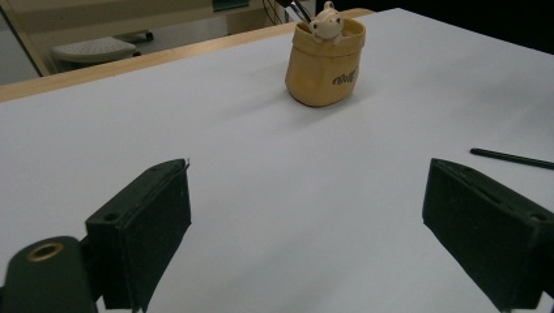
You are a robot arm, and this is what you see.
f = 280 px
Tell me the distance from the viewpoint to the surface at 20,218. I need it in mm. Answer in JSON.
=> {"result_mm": 207}
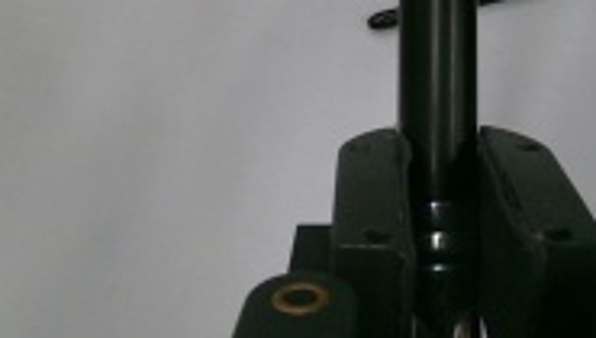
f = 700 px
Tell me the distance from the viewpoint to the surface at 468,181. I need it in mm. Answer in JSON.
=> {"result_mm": 87}
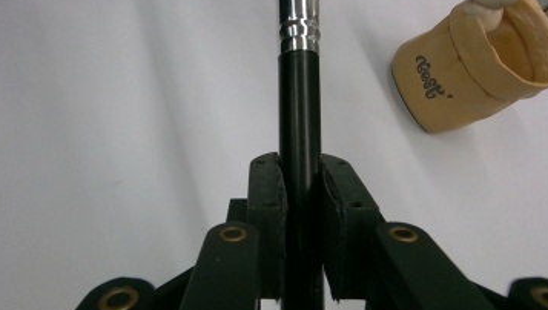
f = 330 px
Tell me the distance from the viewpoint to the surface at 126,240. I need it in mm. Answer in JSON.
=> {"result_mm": 170}
